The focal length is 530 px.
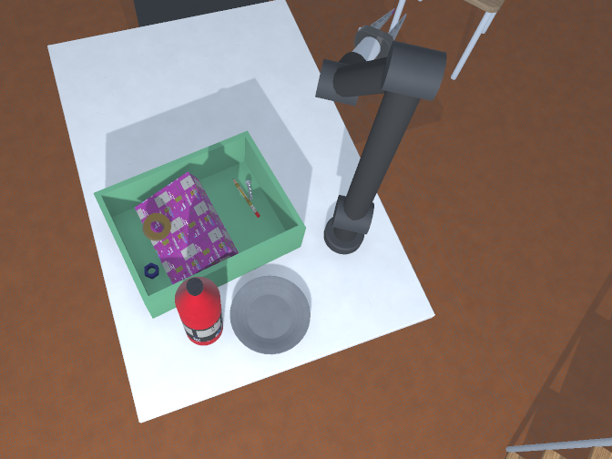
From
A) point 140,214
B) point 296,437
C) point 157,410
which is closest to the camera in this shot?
point 157,410

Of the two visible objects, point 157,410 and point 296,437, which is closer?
point 157,410

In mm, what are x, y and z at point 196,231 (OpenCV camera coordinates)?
(-255, 5, 1234)

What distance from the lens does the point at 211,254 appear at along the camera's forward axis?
1.212 m

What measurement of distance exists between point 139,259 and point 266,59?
714 mm

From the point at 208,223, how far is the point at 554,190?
187.7 centimetres

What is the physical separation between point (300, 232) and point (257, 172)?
22.3 cm

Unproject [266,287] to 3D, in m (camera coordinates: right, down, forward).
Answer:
(-0.096, 0.140, 1.293)

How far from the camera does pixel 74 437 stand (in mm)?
1843

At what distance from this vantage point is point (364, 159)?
1.046 meters

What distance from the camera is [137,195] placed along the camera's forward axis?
4.277ft

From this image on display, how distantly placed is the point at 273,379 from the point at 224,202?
2.928 feet

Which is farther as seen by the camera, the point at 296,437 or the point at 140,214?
the point at 296,437

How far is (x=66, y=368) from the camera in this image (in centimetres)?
193.3

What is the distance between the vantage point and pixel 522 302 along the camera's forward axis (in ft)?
7.387

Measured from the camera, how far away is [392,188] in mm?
2405

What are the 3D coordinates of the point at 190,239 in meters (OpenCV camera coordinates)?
(-0.268, 0.024, 1.233)

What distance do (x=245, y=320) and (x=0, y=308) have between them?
1.253 metres

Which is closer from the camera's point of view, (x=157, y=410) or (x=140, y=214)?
(x=157, y=410)

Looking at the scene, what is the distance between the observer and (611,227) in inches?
96.66

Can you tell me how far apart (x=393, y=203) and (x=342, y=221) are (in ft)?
3.891

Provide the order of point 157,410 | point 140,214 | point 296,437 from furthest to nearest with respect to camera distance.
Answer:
1. point 296,437
2. point 140,214
3. point 157,410

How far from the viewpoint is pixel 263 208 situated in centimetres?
138.8
